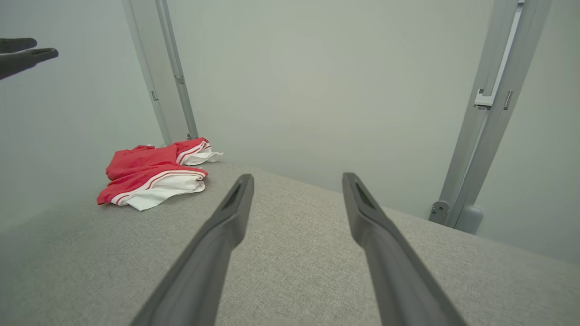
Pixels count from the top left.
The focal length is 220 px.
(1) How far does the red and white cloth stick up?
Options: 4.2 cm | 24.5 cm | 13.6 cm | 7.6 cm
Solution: 4.2 cm
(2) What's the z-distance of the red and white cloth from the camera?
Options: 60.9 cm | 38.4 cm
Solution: 38.4 cm
